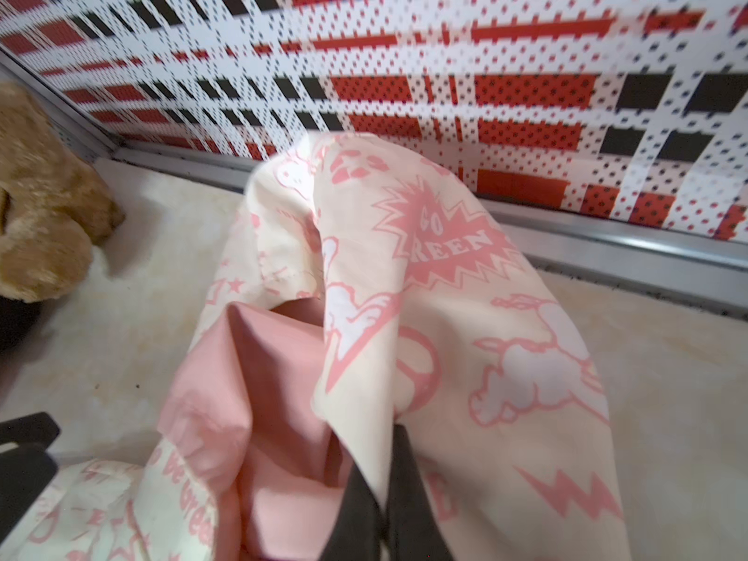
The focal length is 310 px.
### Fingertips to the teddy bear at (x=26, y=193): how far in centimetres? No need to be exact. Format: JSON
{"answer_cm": 43}

